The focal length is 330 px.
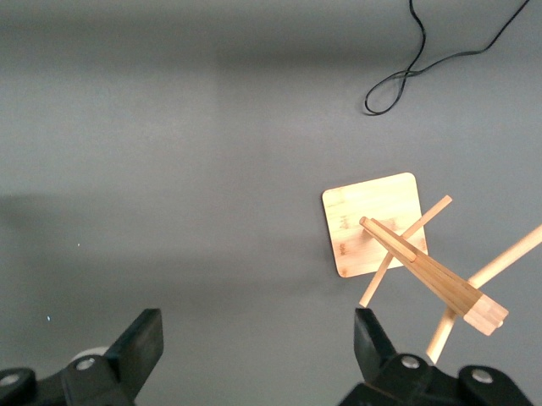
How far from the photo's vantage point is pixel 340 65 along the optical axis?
21.45 inches

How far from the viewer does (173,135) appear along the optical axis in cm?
56.9

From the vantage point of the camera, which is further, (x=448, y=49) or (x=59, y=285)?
(x=59, y=285)

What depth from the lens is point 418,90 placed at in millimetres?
545

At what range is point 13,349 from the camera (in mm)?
634

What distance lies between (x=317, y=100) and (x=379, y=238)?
30.0 centimetres

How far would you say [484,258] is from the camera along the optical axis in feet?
1.892

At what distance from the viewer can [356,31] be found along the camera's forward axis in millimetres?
537

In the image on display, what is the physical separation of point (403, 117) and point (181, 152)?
38.5cm

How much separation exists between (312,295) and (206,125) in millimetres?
358

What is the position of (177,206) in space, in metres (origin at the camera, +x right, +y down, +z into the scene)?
(-0.171, 0.005, 0.585)

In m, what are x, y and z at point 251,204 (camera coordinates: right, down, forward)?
(-0.038, 0.000, 0.579)

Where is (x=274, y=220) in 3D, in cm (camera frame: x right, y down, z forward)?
(0.2, 2.8, 58.1)

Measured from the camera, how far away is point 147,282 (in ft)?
1.988

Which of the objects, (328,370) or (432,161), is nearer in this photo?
(432,161)

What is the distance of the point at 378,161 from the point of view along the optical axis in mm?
562

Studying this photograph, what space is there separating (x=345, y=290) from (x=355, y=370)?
0.159 metres

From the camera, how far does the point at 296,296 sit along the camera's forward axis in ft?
1.962

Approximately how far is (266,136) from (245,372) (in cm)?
44.4

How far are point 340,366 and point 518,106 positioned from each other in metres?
0.553

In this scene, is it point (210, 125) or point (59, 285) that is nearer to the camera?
point (210, 125)
